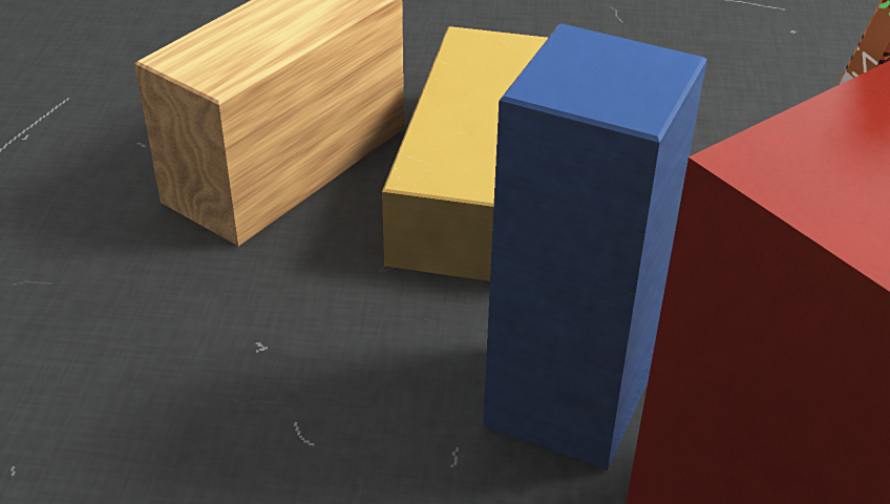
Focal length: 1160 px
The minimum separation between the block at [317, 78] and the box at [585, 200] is 95 millimetres.
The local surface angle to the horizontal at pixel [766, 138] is 0°.
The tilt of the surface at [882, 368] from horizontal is 90°.
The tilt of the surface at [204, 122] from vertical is 0°.
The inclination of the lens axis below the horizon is 41°.
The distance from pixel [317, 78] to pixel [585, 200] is 138 millimetres.
